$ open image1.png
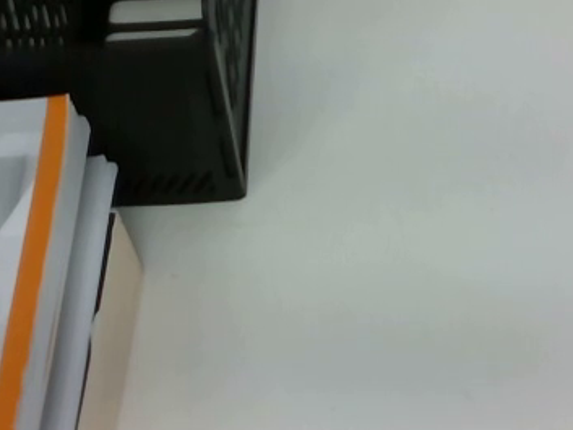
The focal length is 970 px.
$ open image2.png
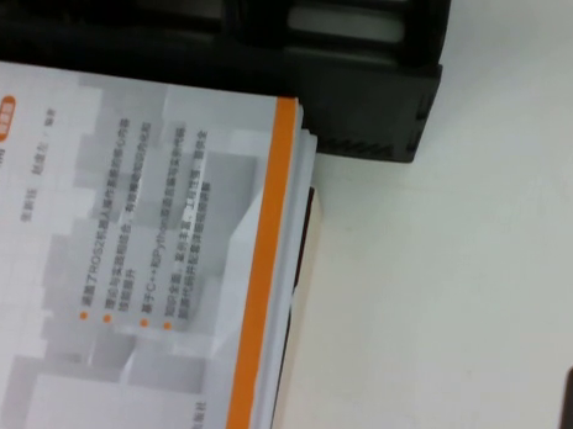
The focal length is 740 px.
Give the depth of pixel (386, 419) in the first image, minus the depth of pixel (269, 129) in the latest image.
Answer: 57 millimeters
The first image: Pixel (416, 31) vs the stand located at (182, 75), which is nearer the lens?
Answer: the stand located at (182, 75)
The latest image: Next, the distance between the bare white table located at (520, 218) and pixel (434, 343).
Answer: ~74 millimeters
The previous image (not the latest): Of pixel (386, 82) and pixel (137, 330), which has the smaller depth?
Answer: pixel (137, 330)
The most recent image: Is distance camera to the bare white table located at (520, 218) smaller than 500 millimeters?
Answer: yes
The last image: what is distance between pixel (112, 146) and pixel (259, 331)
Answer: ~92 millimeters
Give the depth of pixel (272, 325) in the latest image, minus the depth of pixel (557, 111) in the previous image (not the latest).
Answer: -140 millimeters
